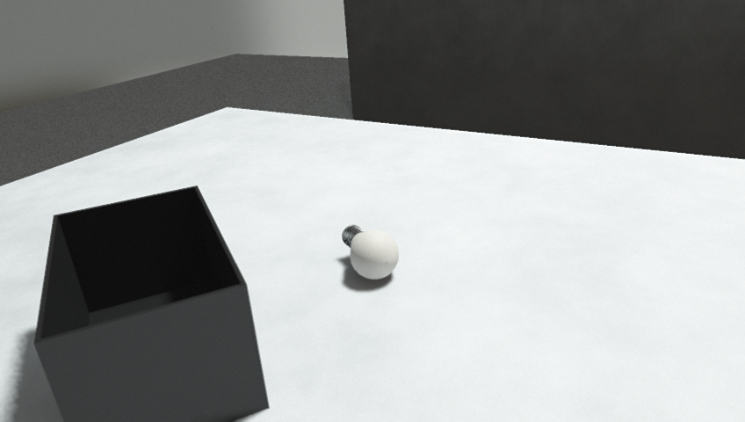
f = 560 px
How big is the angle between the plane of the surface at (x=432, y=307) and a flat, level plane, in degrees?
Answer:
0 deg
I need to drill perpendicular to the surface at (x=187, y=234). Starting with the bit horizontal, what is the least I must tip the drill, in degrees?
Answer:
0 deg
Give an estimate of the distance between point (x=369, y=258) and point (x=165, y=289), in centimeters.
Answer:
10 cm
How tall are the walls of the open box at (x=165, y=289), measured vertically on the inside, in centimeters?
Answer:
5 cm
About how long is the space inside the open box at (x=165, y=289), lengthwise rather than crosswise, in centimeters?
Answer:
10 cm
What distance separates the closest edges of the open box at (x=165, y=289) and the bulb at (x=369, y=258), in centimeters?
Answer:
6 cm
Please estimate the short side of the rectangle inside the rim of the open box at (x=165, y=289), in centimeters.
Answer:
6 cm
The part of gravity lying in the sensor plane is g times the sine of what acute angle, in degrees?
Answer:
65 deg
